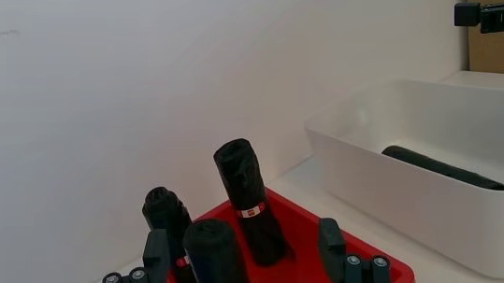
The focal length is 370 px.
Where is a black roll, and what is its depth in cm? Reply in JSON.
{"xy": [216, 266], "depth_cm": 27.5}
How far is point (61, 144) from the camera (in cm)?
46.2
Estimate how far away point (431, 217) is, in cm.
37.7
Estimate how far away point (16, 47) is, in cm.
42.1
